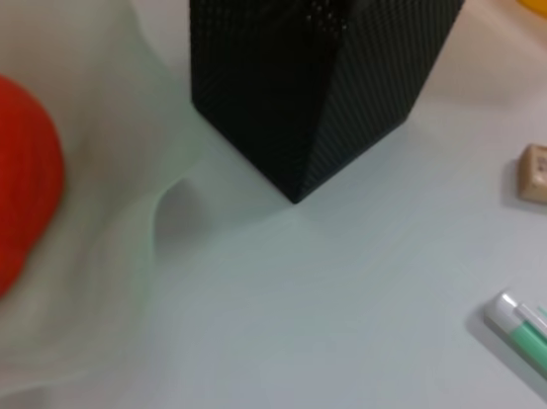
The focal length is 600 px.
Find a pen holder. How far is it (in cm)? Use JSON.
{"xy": [319, 80], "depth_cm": 19.3}
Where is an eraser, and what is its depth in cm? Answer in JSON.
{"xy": [536, 173], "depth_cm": 25.4}
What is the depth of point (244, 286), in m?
0.241
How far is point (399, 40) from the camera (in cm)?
20.0
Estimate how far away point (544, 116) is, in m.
0.284
